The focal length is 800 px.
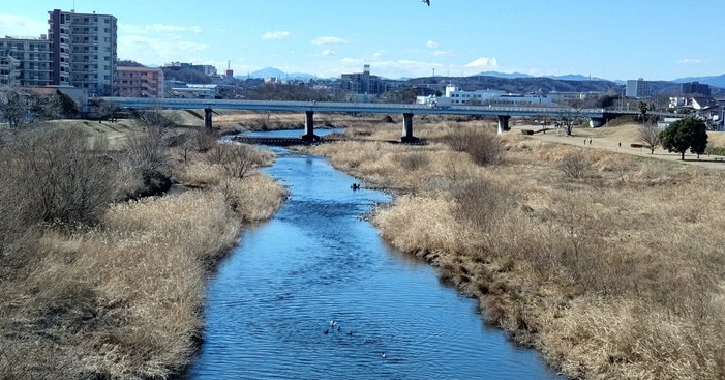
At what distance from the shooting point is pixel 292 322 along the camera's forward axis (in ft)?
57.1

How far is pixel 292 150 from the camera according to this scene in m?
64.6

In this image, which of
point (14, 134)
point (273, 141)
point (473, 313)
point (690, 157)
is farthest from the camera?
point (273, 141)

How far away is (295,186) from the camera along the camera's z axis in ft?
136

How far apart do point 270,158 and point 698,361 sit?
43199 millimetres

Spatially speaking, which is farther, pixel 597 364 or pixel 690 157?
pixel 690 157

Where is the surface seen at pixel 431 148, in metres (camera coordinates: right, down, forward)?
(5.19, -3.10, 60.39)

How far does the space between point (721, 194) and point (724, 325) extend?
63.5 ft

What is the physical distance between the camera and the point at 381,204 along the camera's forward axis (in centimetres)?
3481

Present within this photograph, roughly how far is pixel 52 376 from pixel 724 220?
21.1 m

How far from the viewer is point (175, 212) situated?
2618cm

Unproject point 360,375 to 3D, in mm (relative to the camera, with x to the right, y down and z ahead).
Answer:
(-38, 3325, 14420)

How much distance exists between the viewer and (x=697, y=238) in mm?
23063

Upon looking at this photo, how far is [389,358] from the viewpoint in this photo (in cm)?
1537

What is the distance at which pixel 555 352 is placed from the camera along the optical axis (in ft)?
51.0

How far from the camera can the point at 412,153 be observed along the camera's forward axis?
171 feet

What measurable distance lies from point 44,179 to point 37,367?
11242mm

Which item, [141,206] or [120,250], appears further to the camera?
[141,206]

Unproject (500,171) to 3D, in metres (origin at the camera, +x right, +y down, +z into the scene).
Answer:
(7.61, -1.03, 44.65)

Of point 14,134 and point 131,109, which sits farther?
point 131,109

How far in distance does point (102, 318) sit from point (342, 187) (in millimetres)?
27243

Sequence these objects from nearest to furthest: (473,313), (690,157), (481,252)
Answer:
1. (473,313)
2. (481,252)
3. (690,157)

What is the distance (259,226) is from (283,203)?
5.80m
